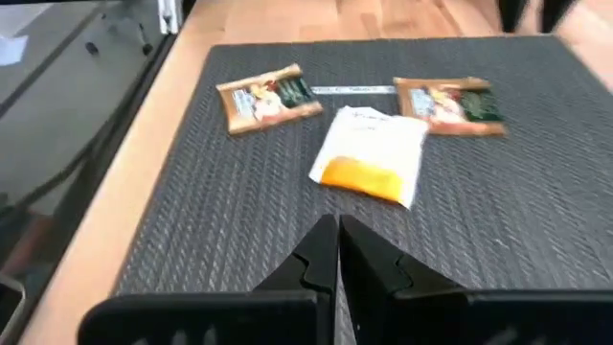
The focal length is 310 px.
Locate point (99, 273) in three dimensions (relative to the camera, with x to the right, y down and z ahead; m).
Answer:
(-0.125, 0.059, 0.179)

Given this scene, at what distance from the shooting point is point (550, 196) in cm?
19.8

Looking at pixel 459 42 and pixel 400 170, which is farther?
pixel 459 42

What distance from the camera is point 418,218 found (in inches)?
7.58

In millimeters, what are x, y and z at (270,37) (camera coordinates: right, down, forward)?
(-47, -149, 343)

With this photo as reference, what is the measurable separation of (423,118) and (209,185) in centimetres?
17.0

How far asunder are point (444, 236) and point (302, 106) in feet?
0.49

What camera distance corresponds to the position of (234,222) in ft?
0.64

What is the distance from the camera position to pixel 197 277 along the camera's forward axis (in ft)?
0.57

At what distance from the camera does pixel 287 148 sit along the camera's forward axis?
23.6cm

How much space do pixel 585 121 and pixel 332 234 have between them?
0.860 ft

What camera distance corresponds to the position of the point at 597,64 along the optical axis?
0.28 meters

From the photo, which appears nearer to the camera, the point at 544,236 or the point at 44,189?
the point at 544,236

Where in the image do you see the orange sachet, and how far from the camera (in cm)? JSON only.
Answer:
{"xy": [373, 158], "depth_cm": 21.5}

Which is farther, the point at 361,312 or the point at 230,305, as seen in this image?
the point at 361,312

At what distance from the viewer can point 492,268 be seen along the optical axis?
170 mm

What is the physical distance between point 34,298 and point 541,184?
0.31 meters

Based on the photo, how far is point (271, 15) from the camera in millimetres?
376
